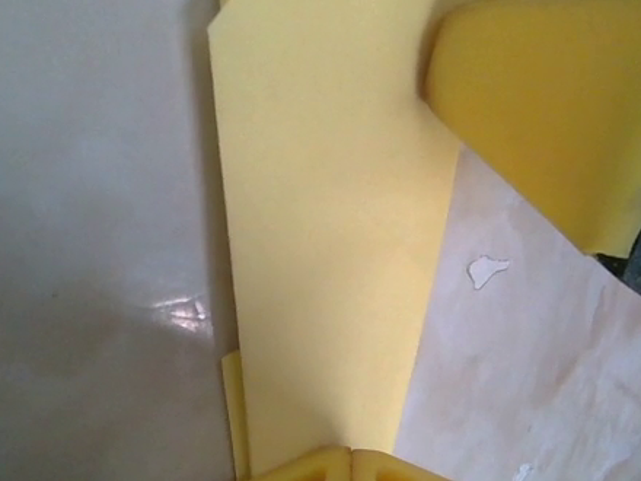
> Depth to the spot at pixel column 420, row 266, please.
4.0 in.
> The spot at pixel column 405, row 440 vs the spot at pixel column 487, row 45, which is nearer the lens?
The spot at pixel column 487, row 45.
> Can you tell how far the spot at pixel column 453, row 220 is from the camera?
4.2 in.
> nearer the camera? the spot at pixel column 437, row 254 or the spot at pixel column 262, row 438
The spot at pixel column 262, row 438.
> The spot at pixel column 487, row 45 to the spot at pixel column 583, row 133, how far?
0.7 in.
